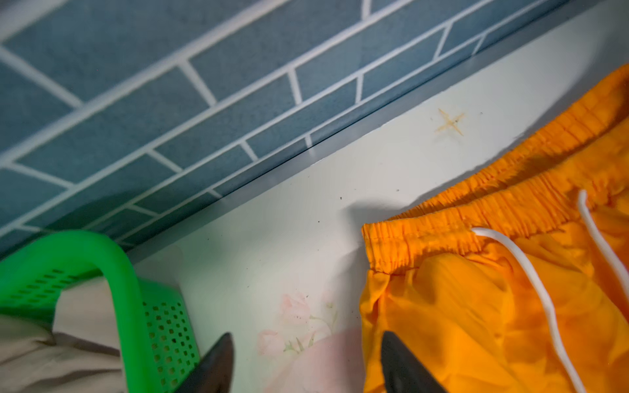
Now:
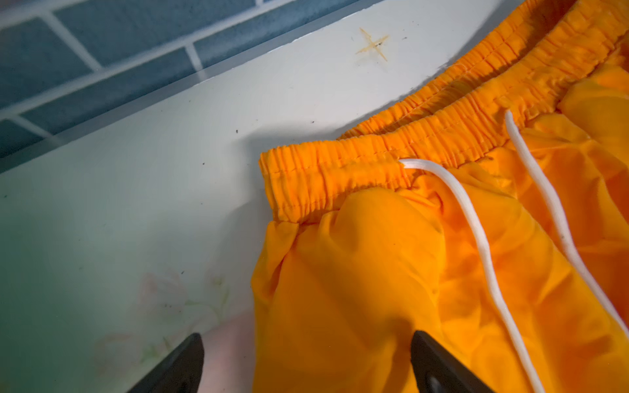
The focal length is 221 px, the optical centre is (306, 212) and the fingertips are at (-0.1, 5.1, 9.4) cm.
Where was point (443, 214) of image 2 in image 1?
[513, 274]
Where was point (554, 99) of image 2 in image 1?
out of view
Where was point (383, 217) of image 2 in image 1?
[452, 276]
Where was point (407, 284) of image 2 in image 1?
[473, 326]
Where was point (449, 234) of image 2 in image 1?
[518, 291]
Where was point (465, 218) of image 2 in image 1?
[530, 283]
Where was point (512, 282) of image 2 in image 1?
[581, 342]
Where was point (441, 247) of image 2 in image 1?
[505, 302]
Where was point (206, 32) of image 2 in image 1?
[319, 127]
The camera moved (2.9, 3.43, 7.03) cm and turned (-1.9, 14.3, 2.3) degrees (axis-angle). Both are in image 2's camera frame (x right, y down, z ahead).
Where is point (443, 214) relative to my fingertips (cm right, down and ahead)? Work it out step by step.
In image 1: (513, 274)
Lens distortion: small, but non-square pixels can throw off triangulation
Depth ≈ 13.6 cm
Right of the camera = (x − centre x) × depth ÷ focal length = (443 − 306) × 13.6 ÷ 221 = 8.4 cm
Down from the camera = (y − centre y) × depth ÷ focal length = (214 − 212) × 13.6 ÷ 221 = 0.1 cm
Offset = (right, down, depth) − fingertips = (8.4, 0.1, 13.6) − (-0.1, 5.1, 9.4) = (8.5, -5.0, 4.2) cm
If I closed now, would that point be between the fingertips? no
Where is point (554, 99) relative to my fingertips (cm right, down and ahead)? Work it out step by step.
In image 1: out of view, so can't triangulate
Depth ≈ 16.1 cm
Right of the camera ≈ 18.0 cm
Down from the camera ≈ -7.8 cm
Offset = (right, down, depth) − fingertips = (18.0, -7.8, 16.1) − (-0.1, 5.1, 9.4) = (18.1, -12.9, 6.7) cm
If I closed now, would that point be between the fingertips? no
